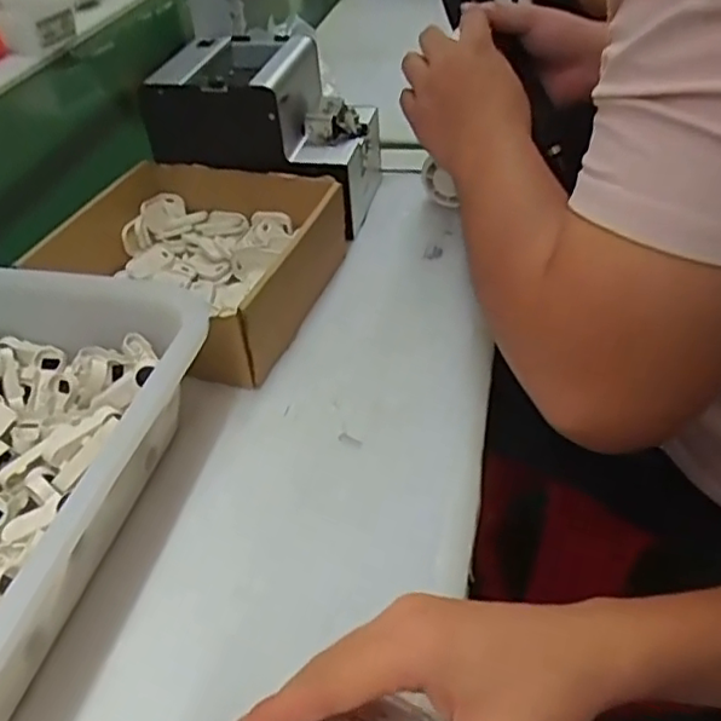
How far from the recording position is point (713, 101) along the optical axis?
11.36 inches

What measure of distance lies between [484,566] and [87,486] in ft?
2.444

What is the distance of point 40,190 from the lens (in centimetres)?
108.8

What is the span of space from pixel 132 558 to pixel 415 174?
466mm

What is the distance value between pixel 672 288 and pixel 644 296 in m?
0.012

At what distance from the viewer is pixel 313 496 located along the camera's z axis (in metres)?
0.443

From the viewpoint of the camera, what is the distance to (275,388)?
51.3 cm

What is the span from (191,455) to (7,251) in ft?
2.441

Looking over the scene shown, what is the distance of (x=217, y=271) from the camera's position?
1.998ft

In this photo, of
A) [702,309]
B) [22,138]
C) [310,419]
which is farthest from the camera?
[22,138]

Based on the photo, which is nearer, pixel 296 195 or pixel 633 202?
pixel 633 202

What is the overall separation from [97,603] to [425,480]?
0.205 m

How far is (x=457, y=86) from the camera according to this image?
1.683 ft

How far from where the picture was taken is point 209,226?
0.629 m

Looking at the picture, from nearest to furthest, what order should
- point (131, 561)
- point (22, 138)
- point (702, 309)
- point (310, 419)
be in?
point (702, 309) → point (131, 561) → point (310, 419) → point (22, 138)

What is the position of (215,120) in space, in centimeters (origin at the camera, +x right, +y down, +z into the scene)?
(-11.9, -19.7, 58.2)

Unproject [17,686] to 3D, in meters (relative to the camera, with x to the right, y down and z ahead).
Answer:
(-0.162, 0.154, 0.336)

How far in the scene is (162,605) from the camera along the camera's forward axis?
0.391 meters

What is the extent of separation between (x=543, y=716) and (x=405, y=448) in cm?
22.5

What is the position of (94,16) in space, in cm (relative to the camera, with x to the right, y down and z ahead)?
(-50.1, -64.9, 133.6)

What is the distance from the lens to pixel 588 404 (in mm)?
356

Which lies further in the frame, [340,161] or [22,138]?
[22,138]
